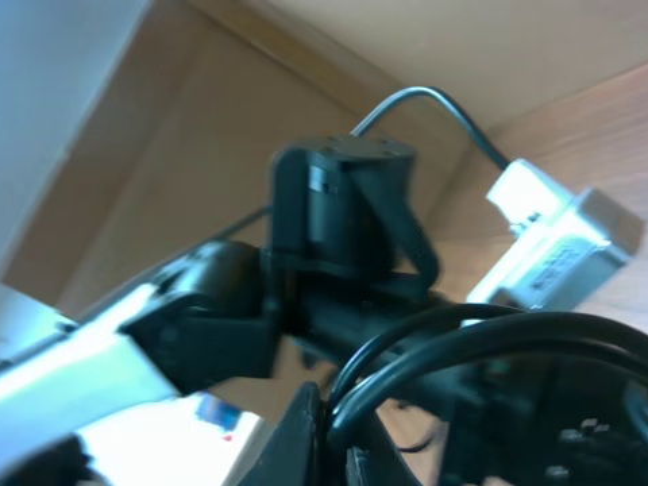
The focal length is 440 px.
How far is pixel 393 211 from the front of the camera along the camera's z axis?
203 millimetres

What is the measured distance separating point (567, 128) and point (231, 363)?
632 mm

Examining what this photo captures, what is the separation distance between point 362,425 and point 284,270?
162 millimetres

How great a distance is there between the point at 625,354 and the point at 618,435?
10.2 centimetres

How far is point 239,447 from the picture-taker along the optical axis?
2.213m

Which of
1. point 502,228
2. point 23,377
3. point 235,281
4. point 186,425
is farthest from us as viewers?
point 186,425

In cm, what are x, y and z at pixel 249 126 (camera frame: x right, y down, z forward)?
(-16.1, -25.2, 94.7)

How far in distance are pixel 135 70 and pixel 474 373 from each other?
3.117ft

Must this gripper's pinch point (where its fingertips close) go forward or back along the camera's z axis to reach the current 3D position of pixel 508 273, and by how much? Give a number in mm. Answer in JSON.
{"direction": "forward", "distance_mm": 70}

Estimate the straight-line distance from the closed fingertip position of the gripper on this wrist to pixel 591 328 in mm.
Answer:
55

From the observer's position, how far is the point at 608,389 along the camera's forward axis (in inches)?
6.12

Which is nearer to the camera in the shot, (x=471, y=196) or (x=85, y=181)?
(x=471, y=196)

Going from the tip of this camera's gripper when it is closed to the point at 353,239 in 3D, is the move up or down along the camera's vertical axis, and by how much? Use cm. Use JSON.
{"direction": "up", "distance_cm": 3.6}

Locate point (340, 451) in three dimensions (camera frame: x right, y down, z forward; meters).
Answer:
(0.003, 0.034, 0.071)

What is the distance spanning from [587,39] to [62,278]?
100.0cm

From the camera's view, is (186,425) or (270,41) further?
(186,425)

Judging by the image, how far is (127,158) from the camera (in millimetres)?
907

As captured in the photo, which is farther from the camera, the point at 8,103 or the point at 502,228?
the point at 8,103

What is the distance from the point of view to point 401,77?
92.3 centimetres

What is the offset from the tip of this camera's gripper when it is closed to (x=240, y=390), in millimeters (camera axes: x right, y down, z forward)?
(-174, 274, 822)

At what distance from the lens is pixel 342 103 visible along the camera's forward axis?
0.966 meters

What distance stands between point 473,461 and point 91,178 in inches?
36.23

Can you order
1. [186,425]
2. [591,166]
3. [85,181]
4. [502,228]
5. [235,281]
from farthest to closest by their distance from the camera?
[186,425] → [85,181] → [502,228] → [591,166] → [235,281]

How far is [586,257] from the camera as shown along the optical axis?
5.77 inches

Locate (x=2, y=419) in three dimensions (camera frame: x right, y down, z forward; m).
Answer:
(-0.188, 0.103, 0.258)

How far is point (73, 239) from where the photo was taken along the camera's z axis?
0.892 metres

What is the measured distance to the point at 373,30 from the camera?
2.674 ft
